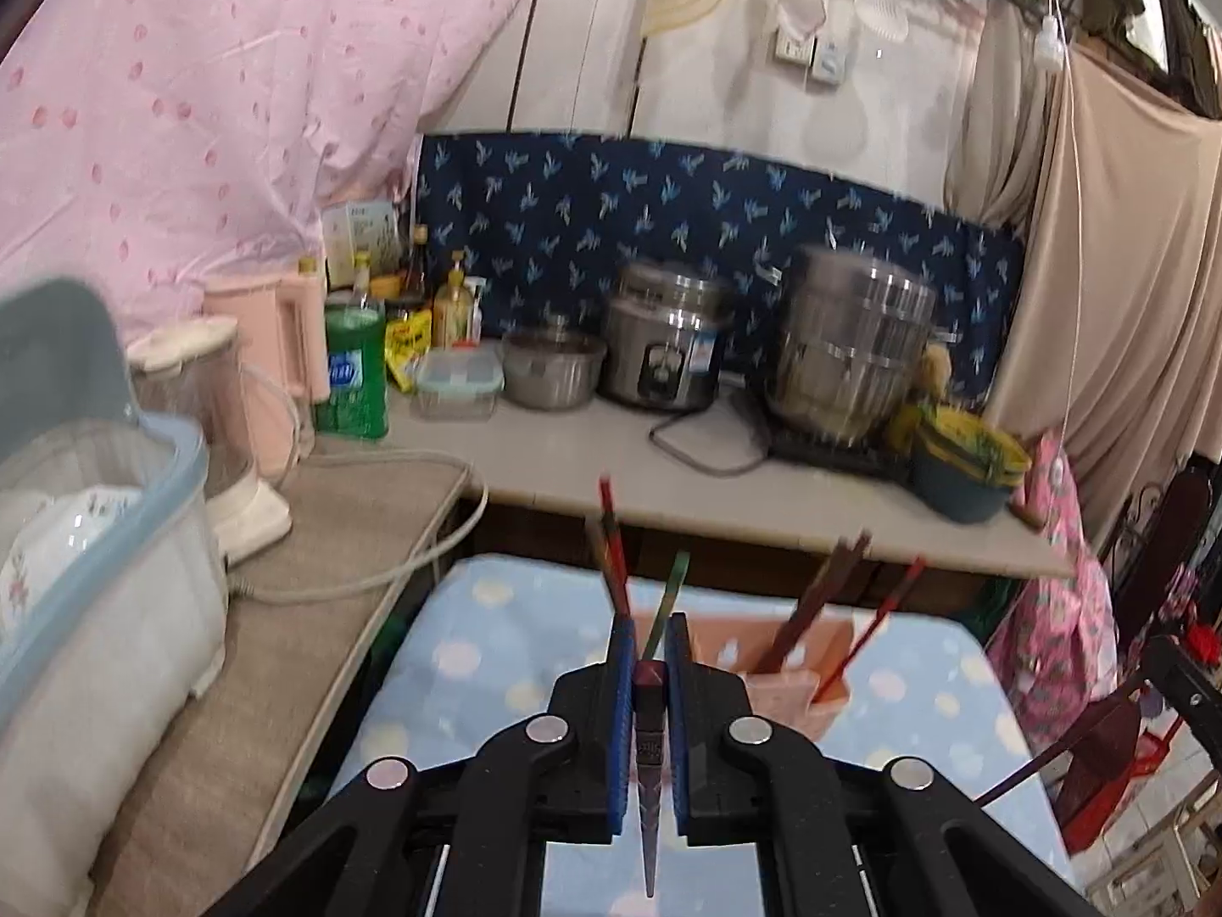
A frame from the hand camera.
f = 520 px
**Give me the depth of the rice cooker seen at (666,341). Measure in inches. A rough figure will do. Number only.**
34

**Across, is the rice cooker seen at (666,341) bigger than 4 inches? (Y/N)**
Y.

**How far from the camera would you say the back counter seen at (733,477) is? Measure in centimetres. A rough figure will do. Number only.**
80

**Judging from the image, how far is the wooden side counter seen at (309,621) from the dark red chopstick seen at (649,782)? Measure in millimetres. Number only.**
399

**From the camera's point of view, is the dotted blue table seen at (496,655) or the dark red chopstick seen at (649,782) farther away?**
dotted blue table

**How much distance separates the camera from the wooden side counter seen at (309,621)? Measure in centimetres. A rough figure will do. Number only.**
38

